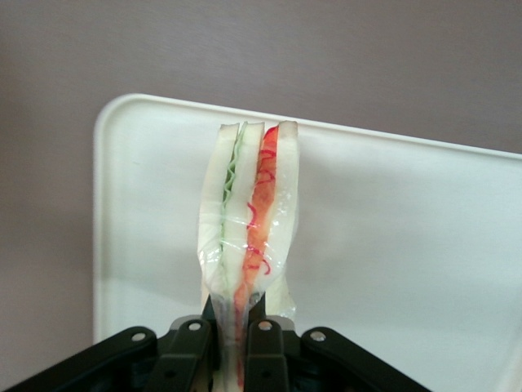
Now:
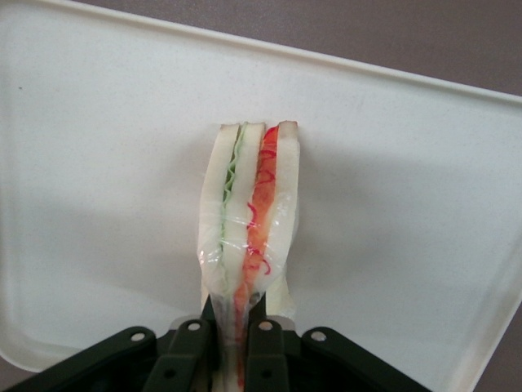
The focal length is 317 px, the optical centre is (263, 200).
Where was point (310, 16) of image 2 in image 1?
[370, 100]
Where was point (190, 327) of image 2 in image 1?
on the gripper
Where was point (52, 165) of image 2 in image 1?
[157, 221]
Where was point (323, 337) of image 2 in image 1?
on the gripper
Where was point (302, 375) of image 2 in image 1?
on the gripper
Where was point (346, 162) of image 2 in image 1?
[399, 211]
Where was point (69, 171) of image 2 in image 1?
[170, 226]
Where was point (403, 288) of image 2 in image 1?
[449, 314]
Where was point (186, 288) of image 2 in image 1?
hidden
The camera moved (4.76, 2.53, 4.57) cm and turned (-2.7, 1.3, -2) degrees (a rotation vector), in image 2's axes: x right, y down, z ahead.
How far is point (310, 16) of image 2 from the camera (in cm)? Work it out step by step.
Match in image 1: (370, 100)
Lens distortion: small
With the camera's turn undone = (370, 100) rotated by (2.7, -1.3, 2) degrees = (367, 88)
Shift in y = 88 - 16 = 72 px
Pixels from centre = 88 - 200 = -112 px
Depth = (focal length · move down - pixels from centre · move ahead) / shift = (317 · 2.53 - (-112) · 4.57) / 72 = (802.01 - (-511.84)) / 72 = 1313.85 / 72 = 18.2 cm
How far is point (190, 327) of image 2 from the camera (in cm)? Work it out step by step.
Match in image 1: it moves with the camera, so can't triangulate
Depth by eye ≈ 11.6 cm
